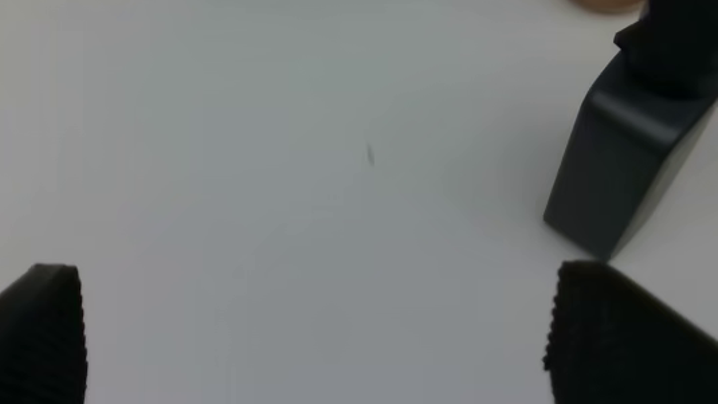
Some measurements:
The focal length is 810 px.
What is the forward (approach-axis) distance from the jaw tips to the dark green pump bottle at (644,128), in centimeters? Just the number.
14.8

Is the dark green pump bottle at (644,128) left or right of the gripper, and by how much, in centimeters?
right: 11.5

